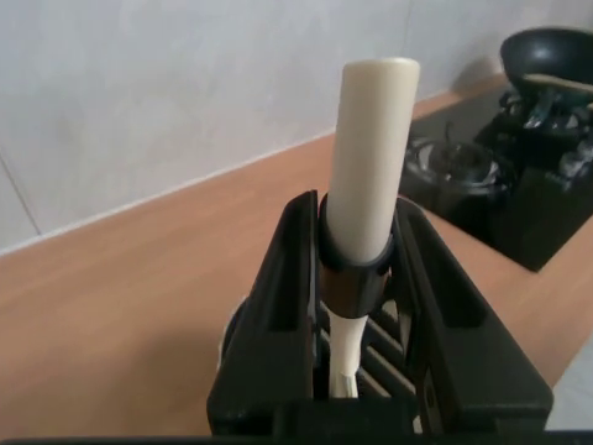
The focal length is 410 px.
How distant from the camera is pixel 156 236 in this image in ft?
1.967

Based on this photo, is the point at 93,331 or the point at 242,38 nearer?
the point at 93,331

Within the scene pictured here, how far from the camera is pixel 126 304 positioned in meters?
0.503

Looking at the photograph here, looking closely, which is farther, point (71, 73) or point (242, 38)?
point (242, 38)

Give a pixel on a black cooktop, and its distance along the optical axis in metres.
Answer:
(549, 197), 0.637 metres

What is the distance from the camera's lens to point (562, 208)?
24.29 inches

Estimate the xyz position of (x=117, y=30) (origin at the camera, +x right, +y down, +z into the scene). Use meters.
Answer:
(-0.214, -0.231, 0.501)

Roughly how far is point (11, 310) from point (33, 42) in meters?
0.306

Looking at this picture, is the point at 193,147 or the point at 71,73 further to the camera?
the point at 193,147

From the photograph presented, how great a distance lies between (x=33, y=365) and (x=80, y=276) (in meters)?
0.131

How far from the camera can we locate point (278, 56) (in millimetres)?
646

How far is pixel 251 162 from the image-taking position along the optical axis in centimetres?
73.7

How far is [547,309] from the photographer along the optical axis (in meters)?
0.462

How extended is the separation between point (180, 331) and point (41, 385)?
0.140 meters

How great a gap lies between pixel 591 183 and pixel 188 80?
693 millimetres

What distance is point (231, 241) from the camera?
1.957 ft

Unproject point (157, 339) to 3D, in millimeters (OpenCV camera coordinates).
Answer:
(-157, 132, 464)

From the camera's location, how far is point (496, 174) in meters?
0.655
